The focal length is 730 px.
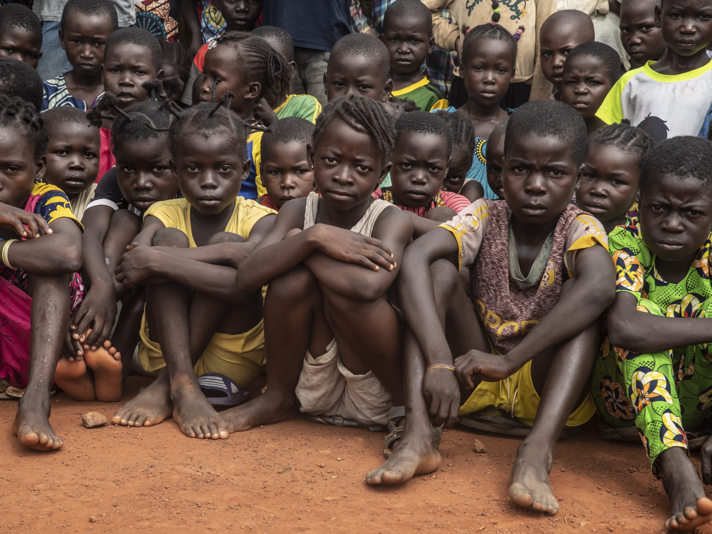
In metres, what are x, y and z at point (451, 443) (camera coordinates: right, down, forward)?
(0.36, 0.67, 2.78)

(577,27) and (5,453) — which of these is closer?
(5,453)

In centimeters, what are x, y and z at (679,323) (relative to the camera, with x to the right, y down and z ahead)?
(107, 19, 243)

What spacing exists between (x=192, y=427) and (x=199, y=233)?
3.10 ft

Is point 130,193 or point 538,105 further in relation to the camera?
point 130,193

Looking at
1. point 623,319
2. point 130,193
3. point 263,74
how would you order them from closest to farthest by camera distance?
1. point 623,319
2. point 130,193
3. point 263,74

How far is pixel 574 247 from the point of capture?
2620 mm

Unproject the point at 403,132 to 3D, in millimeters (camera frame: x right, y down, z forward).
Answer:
(237, -669, 3629)

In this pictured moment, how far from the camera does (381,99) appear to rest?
4648 mm

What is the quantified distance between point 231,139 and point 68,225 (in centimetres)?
80

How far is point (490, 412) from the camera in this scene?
2907mm

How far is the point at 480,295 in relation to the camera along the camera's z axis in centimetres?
289

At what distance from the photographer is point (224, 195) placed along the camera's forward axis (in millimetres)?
3226

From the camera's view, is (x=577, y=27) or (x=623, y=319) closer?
(x=623, y=319)

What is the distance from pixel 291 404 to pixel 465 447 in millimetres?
714

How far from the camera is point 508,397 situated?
2.83 m

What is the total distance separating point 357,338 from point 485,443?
0.67 m

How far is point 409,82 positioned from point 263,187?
161 centimetres

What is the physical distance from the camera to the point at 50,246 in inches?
112

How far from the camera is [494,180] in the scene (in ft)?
13.8

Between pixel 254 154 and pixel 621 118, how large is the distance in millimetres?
2236

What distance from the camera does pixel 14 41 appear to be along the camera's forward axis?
5.01 m

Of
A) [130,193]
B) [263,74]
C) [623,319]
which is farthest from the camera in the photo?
[263,74]
